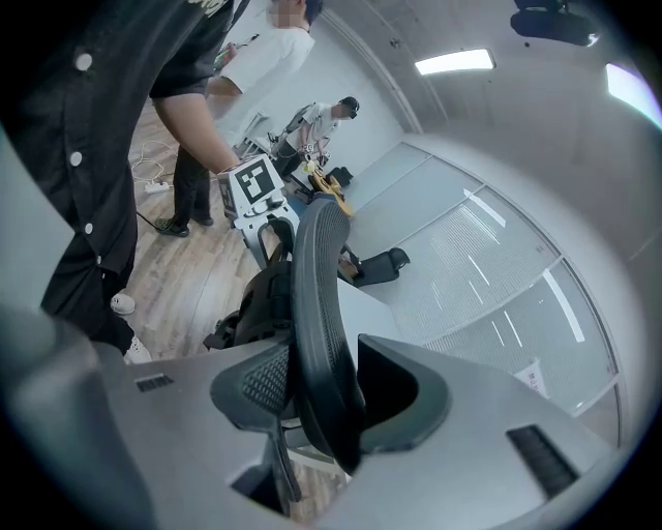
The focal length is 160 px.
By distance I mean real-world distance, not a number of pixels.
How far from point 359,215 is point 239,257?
1789 mm

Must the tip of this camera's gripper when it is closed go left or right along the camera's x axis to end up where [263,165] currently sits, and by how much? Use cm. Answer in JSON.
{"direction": "left", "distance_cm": 9.7}

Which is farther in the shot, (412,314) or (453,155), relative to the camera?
(453,155)

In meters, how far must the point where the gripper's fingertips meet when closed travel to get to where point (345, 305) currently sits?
0.80

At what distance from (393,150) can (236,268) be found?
10.553ft

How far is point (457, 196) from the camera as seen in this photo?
4.510ft

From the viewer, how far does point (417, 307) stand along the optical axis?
1.29m

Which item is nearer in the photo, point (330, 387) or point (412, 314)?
point (330, 387)

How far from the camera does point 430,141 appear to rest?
193.7cm

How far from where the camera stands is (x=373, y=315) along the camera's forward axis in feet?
3.68

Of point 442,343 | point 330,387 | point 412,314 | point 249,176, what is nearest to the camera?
point 330,387

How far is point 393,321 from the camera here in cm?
133.6

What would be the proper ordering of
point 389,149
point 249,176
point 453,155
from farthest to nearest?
point 389,149, point 453,155, point 249,176

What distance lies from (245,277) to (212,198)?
2.995 feet

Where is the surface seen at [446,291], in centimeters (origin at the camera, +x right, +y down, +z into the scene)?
(97.0, 23.0, 116.9)

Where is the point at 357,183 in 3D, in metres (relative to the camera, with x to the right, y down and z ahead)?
(0.468, -1.558, 2.813)

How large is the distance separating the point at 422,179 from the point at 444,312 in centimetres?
169.5

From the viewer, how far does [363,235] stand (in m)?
2.11

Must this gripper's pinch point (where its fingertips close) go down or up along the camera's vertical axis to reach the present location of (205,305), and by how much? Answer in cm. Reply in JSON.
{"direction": "down", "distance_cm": 22.0}

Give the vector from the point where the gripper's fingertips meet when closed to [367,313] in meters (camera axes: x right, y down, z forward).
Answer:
(0.251, 0.289, 0.960)

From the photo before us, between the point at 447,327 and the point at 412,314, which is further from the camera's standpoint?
the point at 412,314

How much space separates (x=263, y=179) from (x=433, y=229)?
1.72 m

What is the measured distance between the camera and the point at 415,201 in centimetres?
174.5

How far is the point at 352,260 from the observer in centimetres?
161.4

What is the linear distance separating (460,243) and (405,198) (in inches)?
38.04

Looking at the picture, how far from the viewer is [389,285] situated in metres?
1.58

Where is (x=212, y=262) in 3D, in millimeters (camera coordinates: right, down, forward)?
(-926, -17, 1038)
